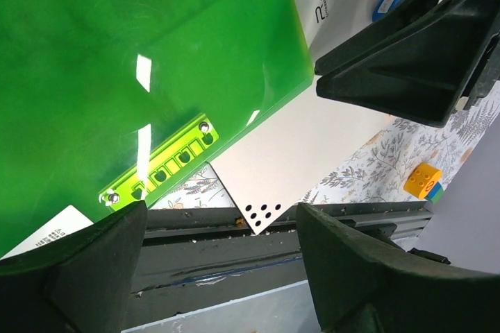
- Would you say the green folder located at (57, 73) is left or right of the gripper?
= left
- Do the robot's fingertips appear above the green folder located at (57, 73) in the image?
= No.
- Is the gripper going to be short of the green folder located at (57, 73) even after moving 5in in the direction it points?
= No.
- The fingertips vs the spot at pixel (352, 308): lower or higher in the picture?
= Higher.
